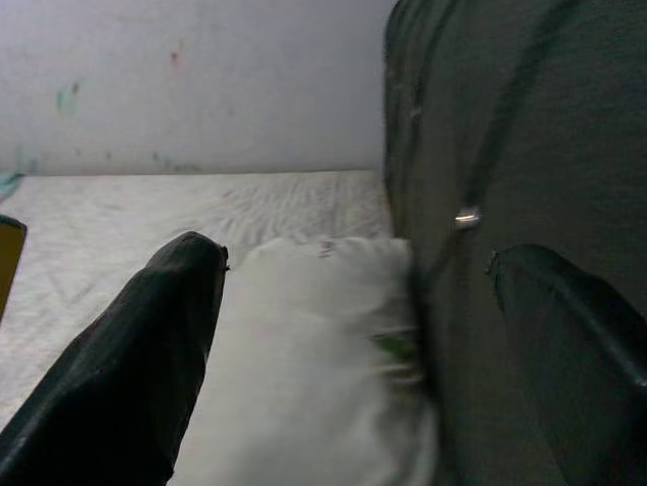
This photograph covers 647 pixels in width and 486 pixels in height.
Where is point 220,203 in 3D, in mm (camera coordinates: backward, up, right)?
(-1249, 118, -308)

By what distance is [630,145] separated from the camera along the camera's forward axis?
13.7 centimetres

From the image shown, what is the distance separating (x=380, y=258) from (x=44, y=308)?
0.67m

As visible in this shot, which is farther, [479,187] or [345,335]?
[345,335]

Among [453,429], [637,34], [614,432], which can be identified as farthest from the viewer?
[453,429]

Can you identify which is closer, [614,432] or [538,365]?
[614,432]

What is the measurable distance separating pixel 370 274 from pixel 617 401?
529 mm

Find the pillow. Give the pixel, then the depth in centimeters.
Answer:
(305, 335), 46.1 centimeters

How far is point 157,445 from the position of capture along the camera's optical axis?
0.222 ft

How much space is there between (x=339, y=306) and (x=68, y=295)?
641 millimetres

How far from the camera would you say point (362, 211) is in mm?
1135

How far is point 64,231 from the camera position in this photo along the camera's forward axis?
1132 mm

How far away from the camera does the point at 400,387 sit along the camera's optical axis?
1.367ft

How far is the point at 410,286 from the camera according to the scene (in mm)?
612

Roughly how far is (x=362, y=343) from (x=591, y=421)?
1.302 ft

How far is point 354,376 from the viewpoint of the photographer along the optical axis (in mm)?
414

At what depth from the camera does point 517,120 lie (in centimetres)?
23.1

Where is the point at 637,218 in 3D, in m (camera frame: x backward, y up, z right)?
(-0.134, 0.008, 0.101)
